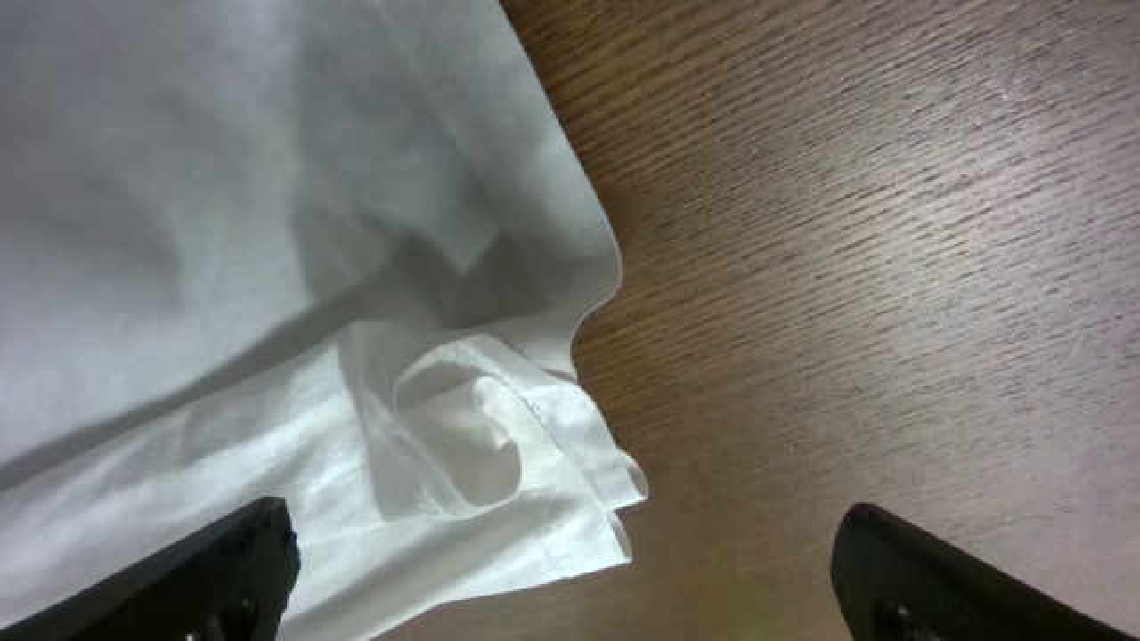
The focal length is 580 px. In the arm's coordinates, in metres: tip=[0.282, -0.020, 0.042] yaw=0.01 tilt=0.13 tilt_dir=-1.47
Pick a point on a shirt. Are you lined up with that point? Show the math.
Shirt: at (268, 267)
Spot straight below the gripper: (563, 359)
Offset right in the image ~ -0.065 m
Offset up in the image ~ 0.022 m
Image right, in the arm's axes = (cos(yaw), sin(yaw)) = (cos(0.01), sin(0.01)) = (1.000, 0.010)
Image up, in the arm's axes = (-sin(yaw), cos(yaw)) = (-0.010, 1.000)
Move = offset right * image right + offset up * image up = -0.065 * (1.000, 0.010) + 0.022 * (-0.010, 1.000) = (-0.065, 0.021) m
Target = tip + move = (0.282, -0.020) + (-0.065, 0.021) = (0.217, 0.001) m
Length of the move = sqrt((-0.065)**2 + 0.021**2) = 0.068 m
Lined up (within 0.02 m)? 0.068 >= 0.02, so no
